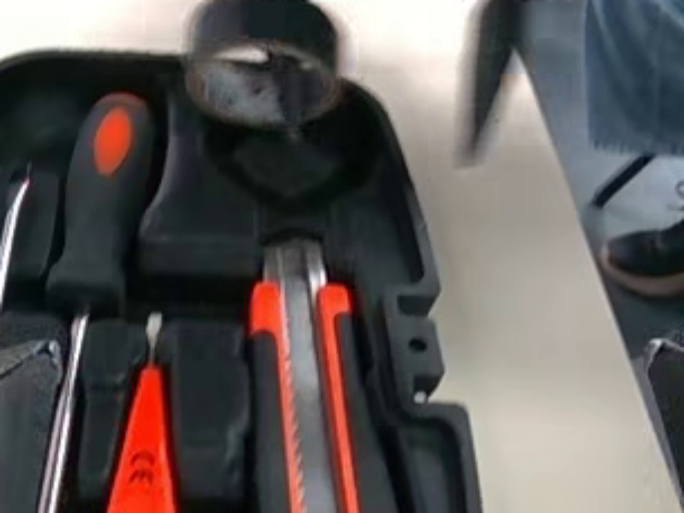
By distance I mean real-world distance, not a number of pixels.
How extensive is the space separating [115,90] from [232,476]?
152 mm

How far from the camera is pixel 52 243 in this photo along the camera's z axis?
9.96 inches

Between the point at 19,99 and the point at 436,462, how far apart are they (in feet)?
0.591

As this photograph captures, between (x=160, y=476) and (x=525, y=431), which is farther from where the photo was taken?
(x=525, y=431)

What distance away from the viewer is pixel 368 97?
0.303m

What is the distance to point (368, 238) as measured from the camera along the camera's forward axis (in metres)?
0.265

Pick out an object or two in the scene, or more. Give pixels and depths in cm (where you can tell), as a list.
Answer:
- greyish tape roll (265,57)
- utility knife (319,505): 20.6 cm

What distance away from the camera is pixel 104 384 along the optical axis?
216 millimetres

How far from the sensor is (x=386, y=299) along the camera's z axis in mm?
243

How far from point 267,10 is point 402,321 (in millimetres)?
102

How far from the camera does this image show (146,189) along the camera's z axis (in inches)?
10.57

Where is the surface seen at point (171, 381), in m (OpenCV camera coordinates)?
(-0.043, 0.032, 0.220)

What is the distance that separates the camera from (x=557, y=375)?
269 millimetres

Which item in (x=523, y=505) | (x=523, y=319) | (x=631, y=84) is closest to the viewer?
(x=523, y=505)

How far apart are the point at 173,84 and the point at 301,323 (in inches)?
4.19

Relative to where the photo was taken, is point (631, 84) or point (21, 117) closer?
point (21, 117)

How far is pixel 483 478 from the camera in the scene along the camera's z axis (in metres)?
0.241

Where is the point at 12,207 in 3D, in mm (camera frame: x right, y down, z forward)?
(-97, -14, 257)
